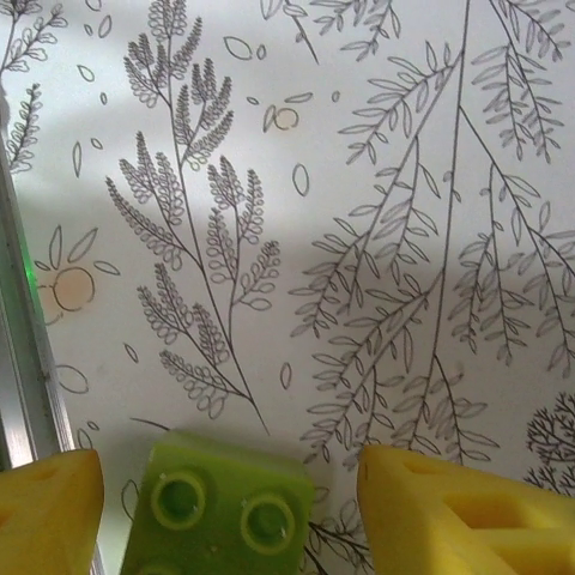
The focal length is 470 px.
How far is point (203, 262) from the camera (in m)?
0.112
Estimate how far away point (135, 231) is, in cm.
11.4
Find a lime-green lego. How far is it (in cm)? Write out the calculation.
Pixel: (224, 509)
Edge pixels: (139, 500), (304, 537)
Apparent size = √((304 − 139)² + (537 − 500)²) = 169 px
Real size ≈ 3.1 cm
Distance = focal length × real size ÷ apparent size = 470 × 3.1 ÷ 169 = 8.6 cm
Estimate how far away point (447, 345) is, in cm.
10.7
